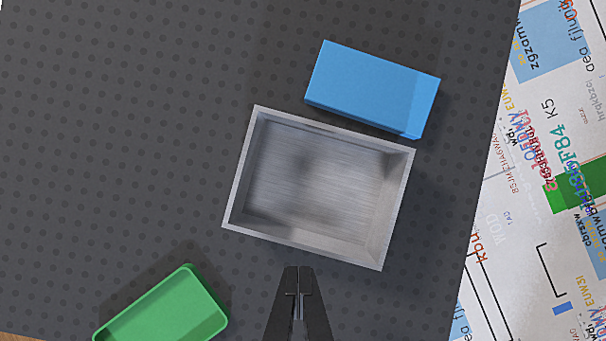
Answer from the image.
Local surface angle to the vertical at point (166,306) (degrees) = 90
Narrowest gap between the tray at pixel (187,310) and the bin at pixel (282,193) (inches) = 2.2
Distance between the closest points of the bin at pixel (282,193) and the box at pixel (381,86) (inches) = 0.6
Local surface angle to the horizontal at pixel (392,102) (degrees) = 0
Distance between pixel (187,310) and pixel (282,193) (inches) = 5.0
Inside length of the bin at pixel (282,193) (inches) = 4.1
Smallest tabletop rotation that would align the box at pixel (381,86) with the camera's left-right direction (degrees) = 19
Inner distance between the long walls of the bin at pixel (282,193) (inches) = 3.1
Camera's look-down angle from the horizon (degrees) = 89
